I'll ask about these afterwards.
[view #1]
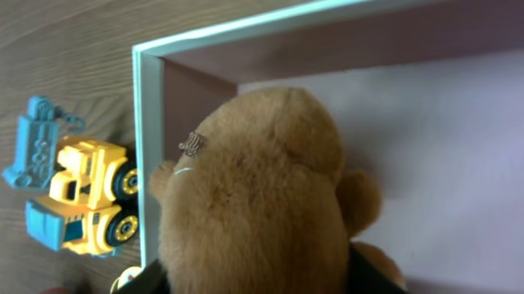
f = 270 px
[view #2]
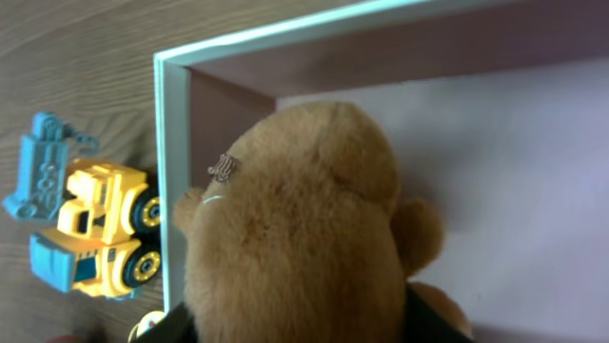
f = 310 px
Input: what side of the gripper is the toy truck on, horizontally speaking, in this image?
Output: left
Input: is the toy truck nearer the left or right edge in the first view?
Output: left
